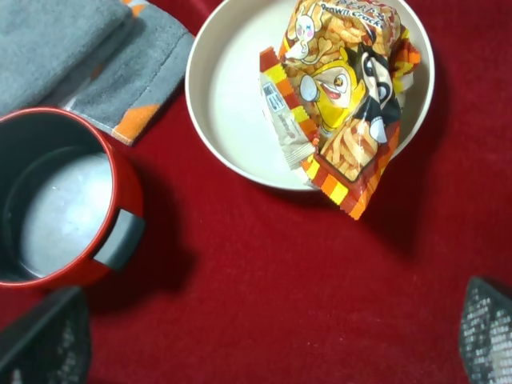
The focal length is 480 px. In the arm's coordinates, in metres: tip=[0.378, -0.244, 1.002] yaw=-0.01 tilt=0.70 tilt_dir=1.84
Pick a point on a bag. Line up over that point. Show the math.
Bag: pixel (344, 89)
Where the gripper would land: (342, 328)
Gap right in the image ≈ 0.015 m
Gap up in the image ≈ 0.187 m
Image right, in the arm's axes = (cos(yaw), sin(yaw)) = (cos(-0.01), sin(-0.01)) = (1.000, -0.010)
Image up, in the arm's axes = (-sin(yaw), cos(yaw)) = (0.010, 1.000)
Move = gap right × image right + gap up × image up = 0.015 × (1.000, -0.010) + 0.187 × (0.010, 1.000) = (0.017, 0.187) m
Target = tip + move = (0.378, -0.244) + (0.017, 0.187) = (0.395, -0.057) m
Distance to move = √(0.017² + 0.187²) = 0.188 m
Lined up before moving (within 0.02 m)? 0.188 ≥ 0.02, so no
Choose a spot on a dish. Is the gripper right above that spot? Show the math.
Dish: pixel (225, 89)
Where the gripper would land: (342, 328)
Gap right in the image ≈ -0.094 m
Gap up in the image ≈ 0.215 m
Image right, in the arm's axes = (cos(yaw), sin(yaw)) = (cos(-0.01), sin(-0.01)) = (1.000, -0.010)
Image up, in the arm's axes = (-sin(yaw), cos(yaw)) = (0.010, 1.000)
Move = gap right × image right + gap up × image up = -0.094 × (1.000, -0.010) + 0.215 × (0.010, 1.000) = (-0.092, 0.216) m
Target = tip + move = (0.378, -0.244) + (-0.092, 0.216) = (0.286, -0.028) m
Distance to move = √((-0.092)² + 0.216²) = 0.235 m
Lined up (within 0.02 m)? 0.235 ≥ 0.02, so no
